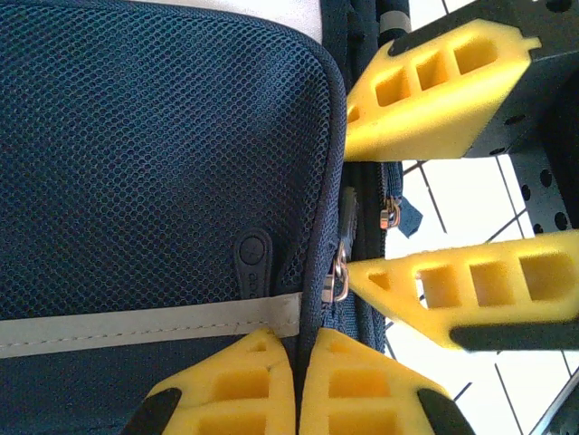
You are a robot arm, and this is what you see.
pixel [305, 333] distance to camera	8.3 centimetres
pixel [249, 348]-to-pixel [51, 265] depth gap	2.1 centimetres
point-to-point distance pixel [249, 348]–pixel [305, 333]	1.3 centimetres
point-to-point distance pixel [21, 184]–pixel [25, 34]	4.4 centimetres
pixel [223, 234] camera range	10.8 centimetres
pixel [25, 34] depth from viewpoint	10.4 centimetres
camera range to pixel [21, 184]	10.1 centimetres
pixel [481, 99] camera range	10.6 centimetres
